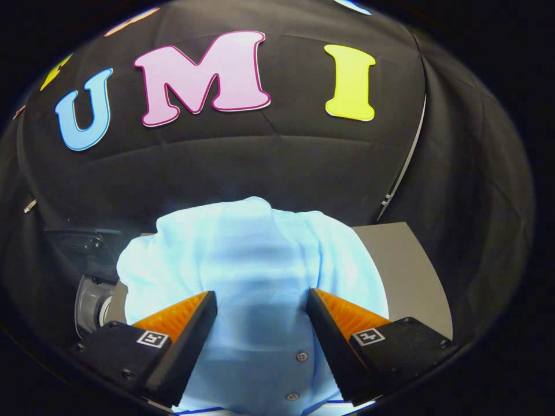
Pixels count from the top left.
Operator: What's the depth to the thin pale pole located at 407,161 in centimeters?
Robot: I'd say 56.7 centimeters.
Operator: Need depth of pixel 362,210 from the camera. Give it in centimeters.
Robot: 70.7 centimeters or so.
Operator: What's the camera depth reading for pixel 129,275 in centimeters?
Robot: I'd say 13.0 centimeters.
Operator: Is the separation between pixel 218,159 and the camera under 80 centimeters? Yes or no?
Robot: yes
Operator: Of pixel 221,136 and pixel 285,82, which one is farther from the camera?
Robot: Probably pixel 221,136.
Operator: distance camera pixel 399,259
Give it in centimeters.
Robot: About 16.4 centimeters from the camera.
